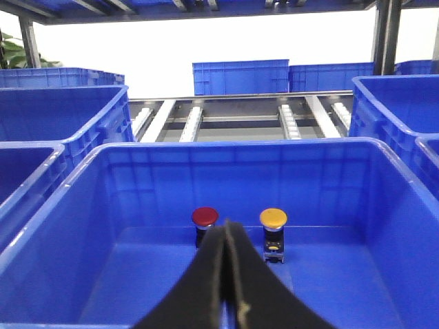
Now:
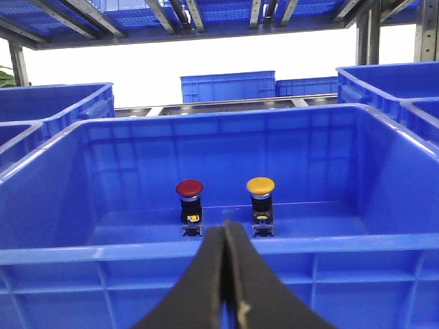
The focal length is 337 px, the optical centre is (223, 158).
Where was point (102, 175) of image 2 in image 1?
[120, 194]
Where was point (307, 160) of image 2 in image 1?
[319, 188]
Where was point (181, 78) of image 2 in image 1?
[193, 64]
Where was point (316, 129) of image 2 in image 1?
[330, 160]
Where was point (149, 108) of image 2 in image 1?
[162, 101]
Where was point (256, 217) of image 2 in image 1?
[268, 247]
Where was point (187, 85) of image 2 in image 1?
[199, 71]
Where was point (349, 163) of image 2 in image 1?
[361, 193]
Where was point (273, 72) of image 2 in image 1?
[287, 61]
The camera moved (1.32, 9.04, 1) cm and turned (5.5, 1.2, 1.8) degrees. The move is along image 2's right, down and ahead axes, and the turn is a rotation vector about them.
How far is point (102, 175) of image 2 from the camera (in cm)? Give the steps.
Match in image 1: (120, 194)
Lens distortion: small
Without the rotation = (120, 194) rotated by (-5.5, -1.2, -1.8) degrees = (112, 231)
Shift in y = 231 - 175 = 56 px
Pixels from centre = 231 - 158 = 73 px
Depth = (focal length * move down - pixels from centre * move ahead) / shift = (337 * 9.04 - 73 * 1) / 56 = (3046.48 - 73) / 56 = 2973.48 / 56 = 53.1 cm
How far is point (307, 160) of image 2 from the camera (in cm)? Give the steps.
Match in image 1: (319, 188)
Lens distortion: small
Without the rotation = (319, 188) rotated by (-5.5, -1.2, -1.8) degrees = (314, 218)
Shift in y = 218 - 160 = 58 px
Pixels from centre = 218 - 158 = 60 px
Depth = (focal length * move down - pixels from centre * move ahead) / shift = (337 * 9.04 - 60 * 1) / 58 = (3046.48 - 60) / 58 = 2986.48 / 58 = 51.5 cm
